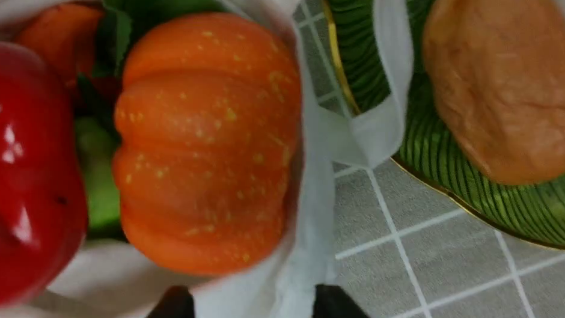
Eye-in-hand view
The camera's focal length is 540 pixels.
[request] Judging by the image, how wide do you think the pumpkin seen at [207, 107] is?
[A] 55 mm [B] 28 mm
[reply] [A]
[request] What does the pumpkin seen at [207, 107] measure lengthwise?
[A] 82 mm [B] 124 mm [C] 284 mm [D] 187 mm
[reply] [A]
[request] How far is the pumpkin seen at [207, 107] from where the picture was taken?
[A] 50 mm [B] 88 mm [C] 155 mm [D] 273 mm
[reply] [C]
